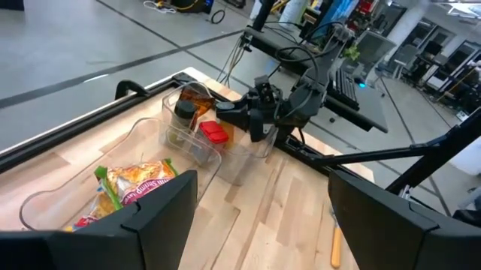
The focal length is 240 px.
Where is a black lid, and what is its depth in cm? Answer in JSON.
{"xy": [184, 111], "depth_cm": 50.9}
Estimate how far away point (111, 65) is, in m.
2.335
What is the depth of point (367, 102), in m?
1.236
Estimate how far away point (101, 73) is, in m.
2.191
